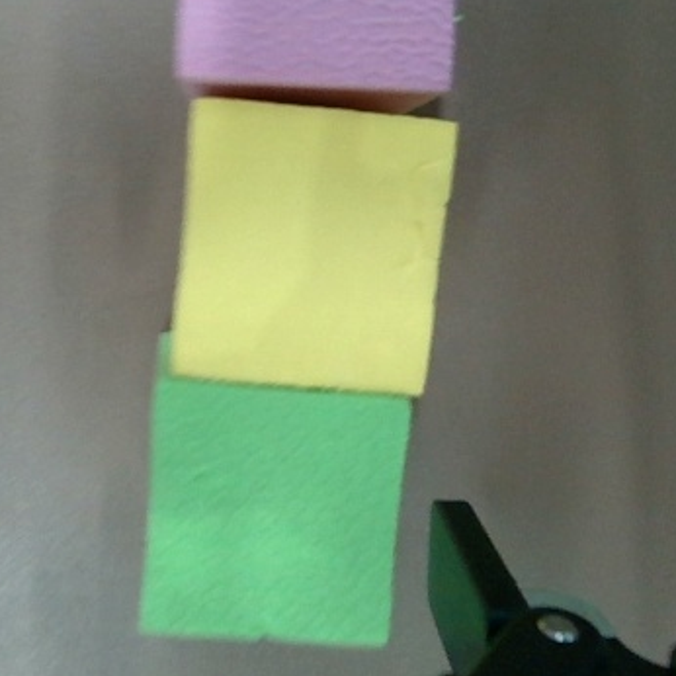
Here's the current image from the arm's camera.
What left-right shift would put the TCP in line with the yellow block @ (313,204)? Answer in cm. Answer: Right 2.3 centimetres
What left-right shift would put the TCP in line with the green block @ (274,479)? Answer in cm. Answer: Right 1.4 centimetres
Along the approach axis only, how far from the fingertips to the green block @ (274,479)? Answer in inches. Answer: 0.4 inches
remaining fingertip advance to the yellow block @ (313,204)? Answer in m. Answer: 0.011 metres
